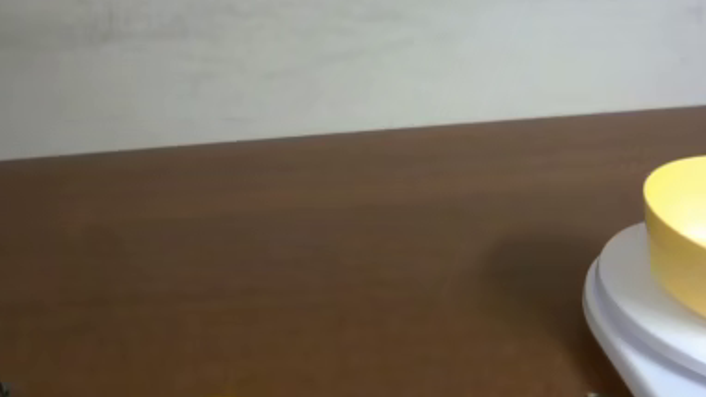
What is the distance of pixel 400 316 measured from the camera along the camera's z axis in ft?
1.229

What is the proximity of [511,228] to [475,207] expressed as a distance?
3.6 centimetres

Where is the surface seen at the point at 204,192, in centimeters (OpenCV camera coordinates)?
(-13.3, -0.5, 52.4)

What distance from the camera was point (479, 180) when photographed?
1.731 ft

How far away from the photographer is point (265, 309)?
15.11 inches

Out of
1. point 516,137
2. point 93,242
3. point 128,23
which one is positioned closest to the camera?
point 93,242

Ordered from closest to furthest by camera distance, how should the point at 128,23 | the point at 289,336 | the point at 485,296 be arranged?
the point at 289,336
the point at 485,296
the point at 128,23

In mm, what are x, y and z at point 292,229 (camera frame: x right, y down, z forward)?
(-48, 25, 467)

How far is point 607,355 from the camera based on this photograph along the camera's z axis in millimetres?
330

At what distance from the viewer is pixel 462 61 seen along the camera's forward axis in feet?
1.984

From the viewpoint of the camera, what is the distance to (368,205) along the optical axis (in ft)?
1.624

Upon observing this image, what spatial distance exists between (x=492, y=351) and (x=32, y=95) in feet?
1.630

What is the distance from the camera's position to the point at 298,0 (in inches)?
22.08

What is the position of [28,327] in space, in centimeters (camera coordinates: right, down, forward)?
(-21.2, 8.5, 37.1)

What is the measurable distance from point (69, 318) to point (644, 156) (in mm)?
494

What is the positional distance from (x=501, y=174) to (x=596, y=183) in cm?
7.5

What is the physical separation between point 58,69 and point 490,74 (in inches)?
16.79

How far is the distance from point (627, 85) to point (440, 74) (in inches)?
7.56

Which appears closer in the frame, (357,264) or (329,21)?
(357,264)

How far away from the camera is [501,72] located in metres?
0.615

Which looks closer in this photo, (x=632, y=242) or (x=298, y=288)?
(x=632, y=242)

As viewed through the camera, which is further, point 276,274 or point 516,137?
point 516,137

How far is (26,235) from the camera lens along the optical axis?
0.469 meters
